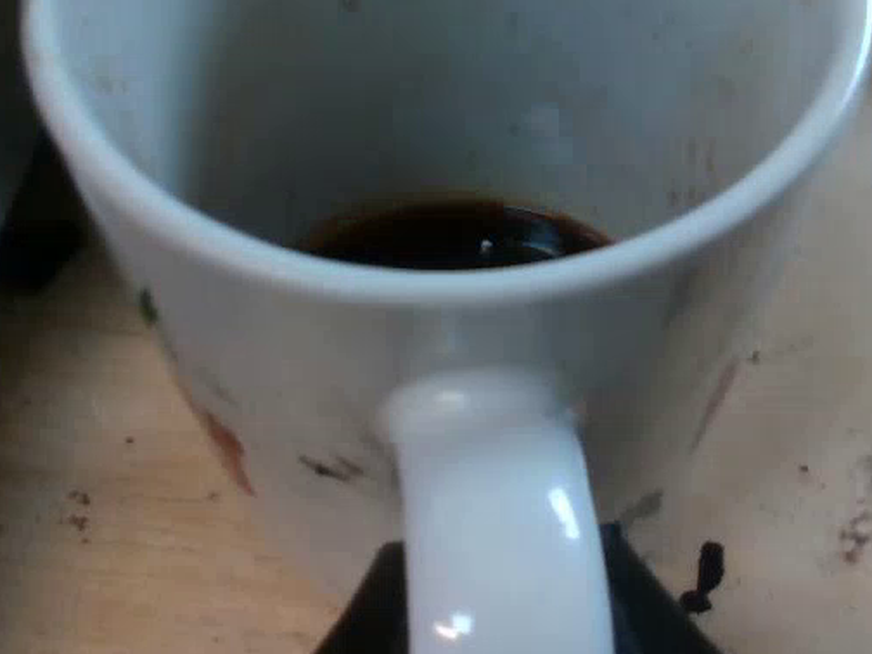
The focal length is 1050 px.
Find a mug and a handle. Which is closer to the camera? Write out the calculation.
Mug: at (440, 134), depth: about 17.4 cm
Handle: at (500, 564), depth: about 8.7 cm
Depths: 8.7 < 17.4
Answer: handle
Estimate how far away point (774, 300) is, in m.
0.20
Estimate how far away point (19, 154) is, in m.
0.21
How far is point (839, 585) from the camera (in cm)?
17.1
